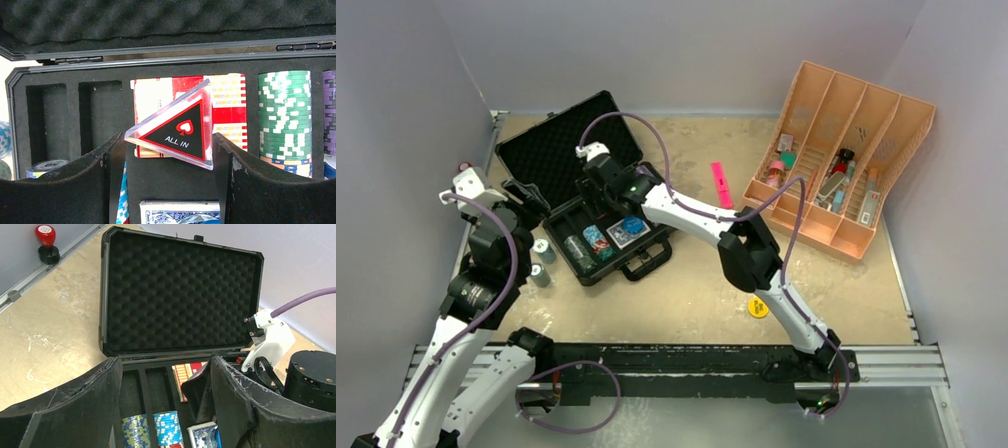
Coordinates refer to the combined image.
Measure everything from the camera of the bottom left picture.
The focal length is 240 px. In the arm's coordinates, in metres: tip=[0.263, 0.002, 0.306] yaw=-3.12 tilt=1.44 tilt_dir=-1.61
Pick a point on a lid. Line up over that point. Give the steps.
Lid: pixel (181, 292)
Spot straight below the gripper: (97, 433)
Gap right in the image ≈ 0.097 m
Gap up in the image ≈ 0.238 m
Image right, in the arm's axes = (cos(yaw), sin(yaw)) = (cos(-3.12), sin(-3.12)) = (-1.000, -0.022)
Image up, in the arm's axes = (-sin(yaw), cos(yaw)) = (0.022, -1.000)
Move = gap right * image right + gap up * image up = 0.097 * (-1.000, -0.022) + 0.238 * (0.022, -1.000) = (-0.092, -0.240) m
New position = tip + move = (0.263, 0.002) + (-0.092, -0.240) = (0.171, -0.238) m
Length of the move = sqrt((-0.092)^2 + (-0.240)^2) = 0.257 m
Lined up before moving (within 0.02 m)? 0.257 >= 0.02, so no
